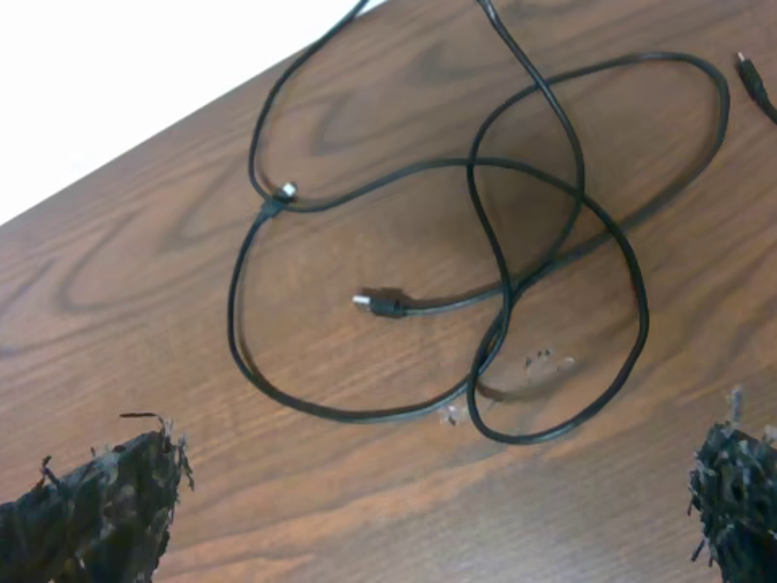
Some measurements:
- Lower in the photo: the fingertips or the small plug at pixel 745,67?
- the fingertips
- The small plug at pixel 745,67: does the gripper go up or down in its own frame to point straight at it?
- up
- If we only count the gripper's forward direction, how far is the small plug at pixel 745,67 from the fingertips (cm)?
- 26.1 cm
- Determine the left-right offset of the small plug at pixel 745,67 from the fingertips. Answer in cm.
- 18.8 cm to the right
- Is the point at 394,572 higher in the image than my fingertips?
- no
